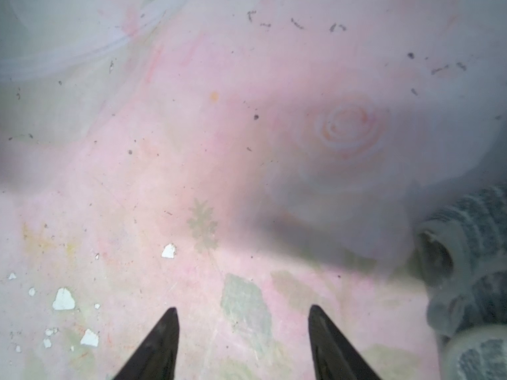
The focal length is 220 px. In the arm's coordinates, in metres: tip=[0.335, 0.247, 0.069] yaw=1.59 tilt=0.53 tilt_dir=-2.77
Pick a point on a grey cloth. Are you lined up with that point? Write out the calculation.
Grey cloth: pixel (485, 240)
Going straight down, the gripper lands at: (252, 270)
Offset right in the image ≈ 0.122 m
Offset up in the image ≈ 0.026 m
Image right, in the arm's axes = (cos(yaw), sin(yaw)) = (cos(1.59), sin(1.59)) = (-0.019, 1.000)
Image up, in the arm's axes = (-sin(yaw), cos(yaw)) = (-1.000, -0.019)
Move = offset right × image right + offset up × image up = 0.122 × (-0.019, 1.000) + 0.026 × (-1.000, -0.019) = (-0.028, 0.122) m
New position = tip + move = (0.335, 0.247) + (-0.028, 0.122) = (0.307, 0.369) m
Length of the move = √((-0.028)² + 0.122²) = 0.125 m
Lined up (within 0.02 m)? 0.125 ≥ 0.02, so no
